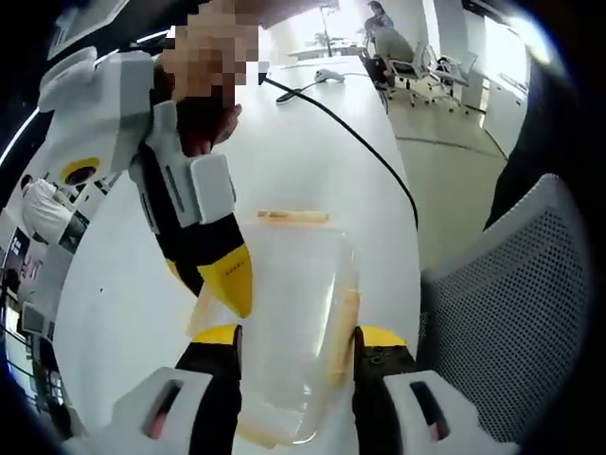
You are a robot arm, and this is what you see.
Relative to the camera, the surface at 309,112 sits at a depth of 0.445m.
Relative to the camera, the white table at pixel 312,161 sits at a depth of 0.320m.
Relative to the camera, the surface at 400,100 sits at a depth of 2.128m.
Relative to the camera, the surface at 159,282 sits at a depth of 0.258m.
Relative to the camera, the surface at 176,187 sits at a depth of 0.079m.
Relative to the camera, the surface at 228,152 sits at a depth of 0.415m.
